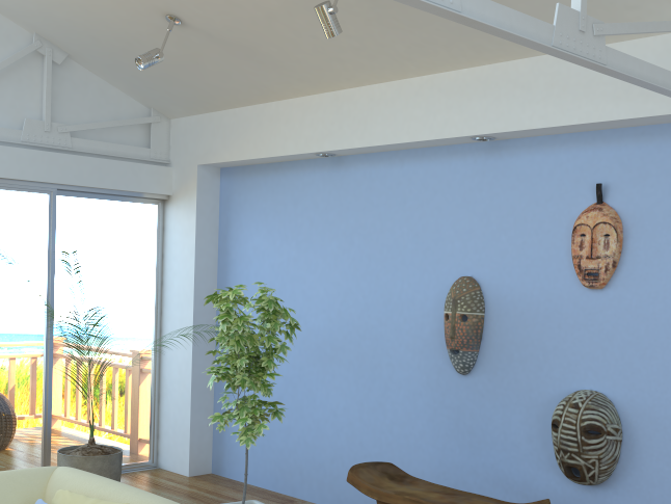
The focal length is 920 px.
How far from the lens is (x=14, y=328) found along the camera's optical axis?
5961mm

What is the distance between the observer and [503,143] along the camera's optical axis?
16.0ft

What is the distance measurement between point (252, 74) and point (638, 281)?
265cm

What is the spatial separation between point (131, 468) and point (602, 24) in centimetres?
469

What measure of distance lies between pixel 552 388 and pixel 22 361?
3.43 m

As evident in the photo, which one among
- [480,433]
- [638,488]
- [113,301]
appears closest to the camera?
[638,488]

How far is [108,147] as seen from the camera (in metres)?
6.42

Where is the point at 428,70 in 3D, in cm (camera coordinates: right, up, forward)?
(50, 97, 497)

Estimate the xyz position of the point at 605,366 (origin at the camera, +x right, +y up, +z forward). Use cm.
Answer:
(130, -55, 439)

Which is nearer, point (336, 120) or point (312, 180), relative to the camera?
point (336, 120)

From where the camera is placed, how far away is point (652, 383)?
13.8 ft

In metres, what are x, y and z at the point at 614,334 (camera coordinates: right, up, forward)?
(1.33, -0.39, 4.36)

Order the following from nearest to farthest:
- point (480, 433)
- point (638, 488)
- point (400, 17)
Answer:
point (638, 488) → point (400, 17) → point (480, 433)

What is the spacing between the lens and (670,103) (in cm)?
402

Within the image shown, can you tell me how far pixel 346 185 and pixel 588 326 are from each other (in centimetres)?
188

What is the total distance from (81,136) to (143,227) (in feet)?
2.56

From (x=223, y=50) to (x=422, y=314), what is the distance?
1.93 metres

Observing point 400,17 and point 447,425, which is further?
point 447,425

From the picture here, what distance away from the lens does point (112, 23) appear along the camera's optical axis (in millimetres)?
5593

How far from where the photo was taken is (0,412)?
5.89 meters

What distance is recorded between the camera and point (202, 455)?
6.53 metres

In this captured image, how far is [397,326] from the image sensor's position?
5365mm

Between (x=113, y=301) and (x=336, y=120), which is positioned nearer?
(x=336, y=120)
